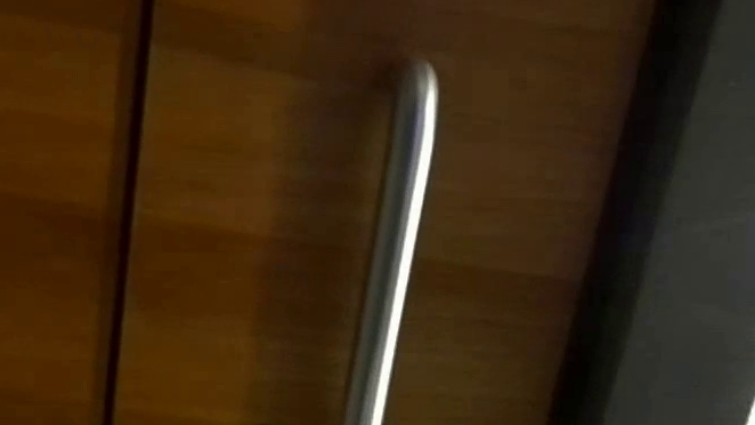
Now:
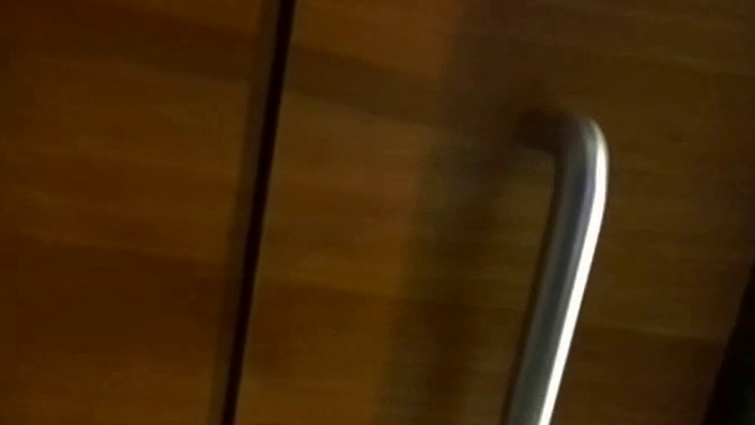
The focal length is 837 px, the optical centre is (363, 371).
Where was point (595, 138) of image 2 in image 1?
[427, 80]
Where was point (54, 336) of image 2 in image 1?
out of view
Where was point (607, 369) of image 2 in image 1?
[469, 306]
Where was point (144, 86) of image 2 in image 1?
[17, 37]
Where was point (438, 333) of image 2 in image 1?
[308, 271]
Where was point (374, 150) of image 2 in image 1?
[237, 98]
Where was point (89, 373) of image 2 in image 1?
out of view
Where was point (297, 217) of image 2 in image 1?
[168, 162]
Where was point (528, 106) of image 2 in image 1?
[379, 58]
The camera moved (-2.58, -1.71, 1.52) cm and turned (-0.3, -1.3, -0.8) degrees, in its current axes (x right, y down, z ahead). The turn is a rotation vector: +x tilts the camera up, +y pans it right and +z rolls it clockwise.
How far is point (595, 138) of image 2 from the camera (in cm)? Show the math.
Match in image 1: (427, 80)
Lens distortion: small
Without the rotation = (427, 80) rotated by (0.3, 1.3, 0.8) degrees = (450, 76)
Parallax in x = 450 − 595 = -145 px
Pixels from centre = 450 − 363 = 87 px
Depth = (focal length × move right − pixels from centre × move ahead) / parallax = (837 × (-2.58) − 87 × 1.52) / (-145) = (-2159.46 − 132.24) / (-145) = -2291.7 / (-145) = 15.8 cm
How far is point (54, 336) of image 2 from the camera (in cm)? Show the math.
Match in image 1: out of view, so can't triangulate
Estimated depth ≈ 18.0 cm
